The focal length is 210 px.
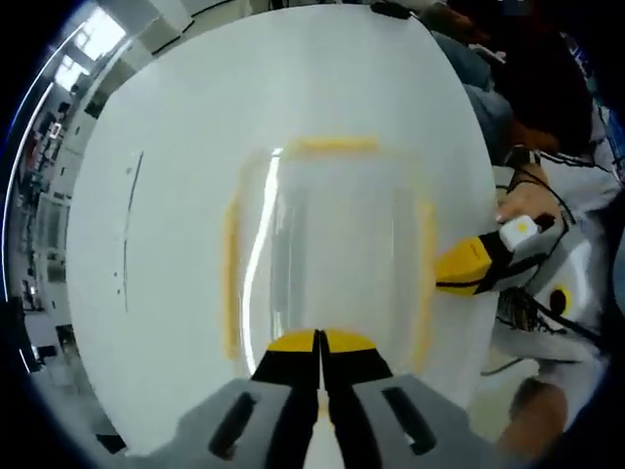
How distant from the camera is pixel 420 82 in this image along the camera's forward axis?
0.218m

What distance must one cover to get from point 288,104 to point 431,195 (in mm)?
212

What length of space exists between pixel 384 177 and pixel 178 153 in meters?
0.295

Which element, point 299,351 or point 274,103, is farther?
point 274,103

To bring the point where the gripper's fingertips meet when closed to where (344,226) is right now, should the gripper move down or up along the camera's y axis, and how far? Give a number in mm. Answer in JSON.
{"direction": "up", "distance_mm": 58}

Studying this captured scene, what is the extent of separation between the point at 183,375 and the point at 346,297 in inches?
10.90

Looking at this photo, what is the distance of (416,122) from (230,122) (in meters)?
0.248

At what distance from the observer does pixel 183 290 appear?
0.721 feet

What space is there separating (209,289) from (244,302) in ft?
0.163

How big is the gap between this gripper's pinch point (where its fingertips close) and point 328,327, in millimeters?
87

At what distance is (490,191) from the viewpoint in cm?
19.1

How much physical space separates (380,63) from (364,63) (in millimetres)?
27

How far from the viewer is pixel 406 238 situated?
0.652 feet

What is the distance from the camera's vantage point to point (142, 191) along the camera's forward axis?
0.250 meters

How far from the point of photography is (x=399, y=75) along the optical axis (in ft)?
0.729

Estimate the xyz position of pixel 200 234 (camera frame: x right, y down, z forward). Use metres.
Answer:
(-0.144, 0.002, 0.225)

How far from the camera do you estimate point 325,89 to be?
0.230 metres

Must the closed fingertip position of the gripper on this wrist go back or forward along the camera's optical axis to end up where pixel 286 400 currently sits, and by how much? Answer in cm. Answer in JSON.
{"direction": "back", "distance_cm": 7.9}

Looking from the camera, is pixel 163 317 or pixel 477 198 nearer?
pixel 477 198

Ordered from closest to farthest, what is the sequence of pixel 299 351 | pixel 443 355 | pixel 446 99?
pixel 299 351
pixel 443 355
pixel 446 99

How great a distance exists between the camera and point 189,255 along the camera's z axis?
0.224 meters

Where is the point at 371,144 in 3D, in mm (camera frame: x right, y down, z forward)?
(62, -102, 214)

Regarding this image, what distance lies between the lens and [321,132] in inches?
8.76

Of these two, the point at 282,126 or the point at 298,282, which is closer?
the point at 298,282

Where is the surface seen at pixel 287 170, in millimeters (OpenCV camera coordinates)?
(-33, -70, 221)

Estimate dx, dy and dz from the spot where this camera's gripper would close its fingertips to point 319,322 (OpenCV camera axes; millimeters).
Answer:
(5, 41, 74)

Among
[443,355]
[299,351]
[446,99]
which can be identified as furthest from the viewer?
[446,99]
